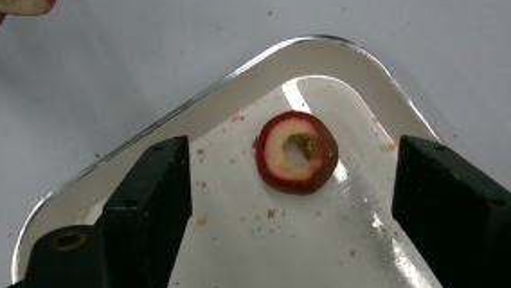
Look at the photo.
The fruit at <294, 144> is roughly 2.7cm across.
The estimated depth of the fruit at <294, 144> from the camera is 13.4cm.
The straight-line distance between the tray at <303, 276> and the fruit at <294, 144> is 4.8cm.
